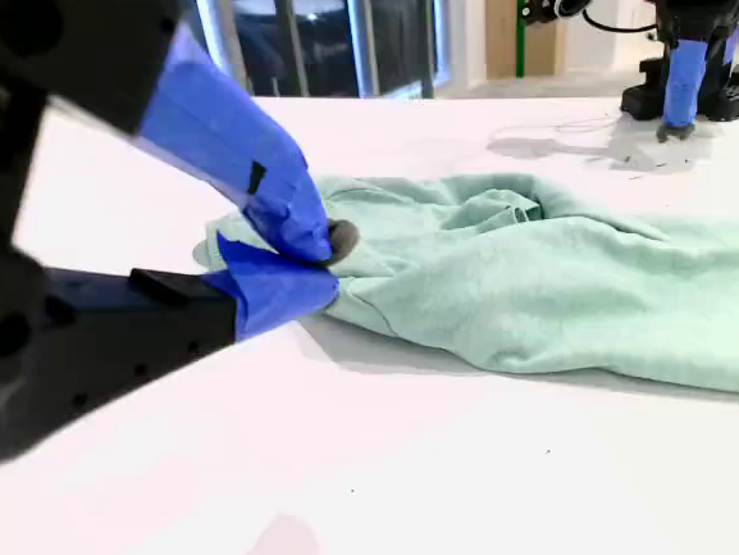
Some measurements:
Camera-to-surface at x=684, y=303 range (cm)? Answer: 12.4 cm
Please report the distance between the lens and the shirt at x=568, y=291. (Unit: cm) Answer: 12.2 cm
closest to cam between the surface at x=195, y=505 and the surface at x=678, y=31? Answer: the surface at x=195, y=505
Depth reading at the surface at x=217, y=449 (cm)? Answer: 10.5 cm
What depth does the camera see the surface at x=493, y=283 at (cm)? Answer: 12.0 cm
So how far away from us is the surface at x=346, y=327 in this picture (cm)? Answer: 13.9 cm
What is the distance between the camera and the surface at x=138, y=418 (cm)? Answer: 11.7 cm
